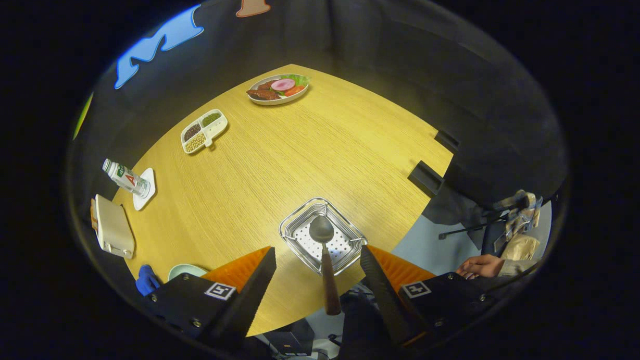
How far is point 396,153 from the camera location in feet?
1.082

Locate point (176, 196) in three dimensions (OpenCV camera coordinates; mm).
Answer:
(-355, 43, 311)

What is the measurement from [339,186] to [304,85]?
38.7 centimetres

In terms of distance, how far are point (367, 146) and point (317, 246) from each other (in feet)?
0.803

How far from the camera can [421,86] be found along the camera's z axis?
15.69 inches

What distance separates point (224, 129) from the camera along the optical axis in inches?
16.16

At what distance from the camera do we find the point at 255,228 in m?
0.272

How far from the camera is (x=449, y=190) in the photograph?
106.0cm

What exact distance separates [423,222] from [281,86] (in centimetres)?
119.4

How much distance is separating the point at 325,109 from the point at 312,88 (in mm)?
155

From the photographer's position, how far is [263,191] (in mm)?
307

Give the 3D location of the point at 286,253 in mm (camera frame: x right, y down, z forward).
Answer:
(-54, 136, 247)

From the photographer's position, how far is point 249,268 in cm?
9.6

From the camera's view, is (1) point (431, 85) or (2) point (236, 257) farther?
(1) point (431, 85)

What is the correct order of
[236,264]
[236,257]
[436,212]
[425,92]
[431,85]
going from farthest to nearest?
[436,212] > [425,92] > [431,85] > [236,257] > [236,264]

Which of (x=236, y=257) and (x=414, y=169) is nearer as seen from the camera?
(x=236, y=257)

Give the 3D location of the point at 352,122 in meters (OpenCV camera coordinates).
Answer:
(0.077, -0.160, 0.384)

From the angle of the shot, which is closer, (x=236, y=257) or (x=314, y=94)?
(x=236, y=257)

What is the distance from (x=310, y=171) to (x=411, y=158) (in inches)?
8.36

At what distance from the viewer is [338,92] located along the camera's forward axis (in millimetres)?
461

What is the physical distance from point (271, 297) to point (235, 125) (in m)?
0.472

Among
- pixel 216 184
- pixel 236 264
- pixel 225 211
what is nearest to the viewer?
pixel 236 264

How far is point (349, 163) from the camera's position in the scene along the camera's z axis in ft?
1.062
